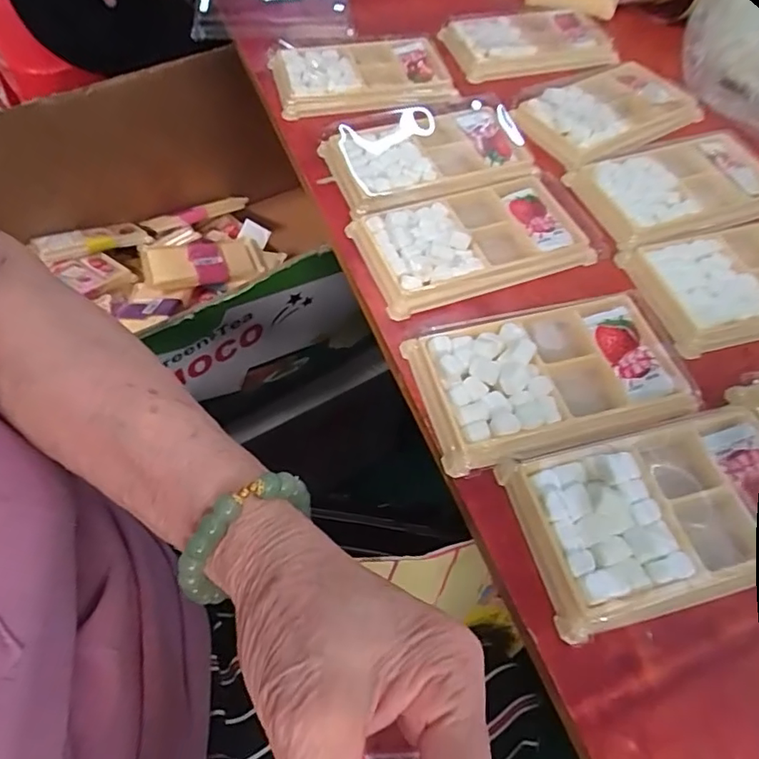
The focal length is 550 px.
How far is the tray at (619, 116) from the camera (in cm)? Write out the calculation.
Endpoints: (529, 138), (679, 87)
Physical size ≈ 12.1 cm
Size in pixels = sqrt((679 - 529)^2 + (138 - 87)^2) = 158 px
Depth = focal length * physical size / size in pixels = 550 * 12.1 / 158 = 42.1 cm
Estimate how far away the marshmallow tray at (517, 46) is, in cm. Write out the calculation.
Endpoints: (450, 53), (606, 32)
Physical size ≈ 13.8 cm
Size in pixels = sqrt((606 - 450)^2 + (53 - 32)^2) = 157 px
Depth = focal length * physical size / size in pixels = 550 * 13.8 / 157 = 48.3 cm
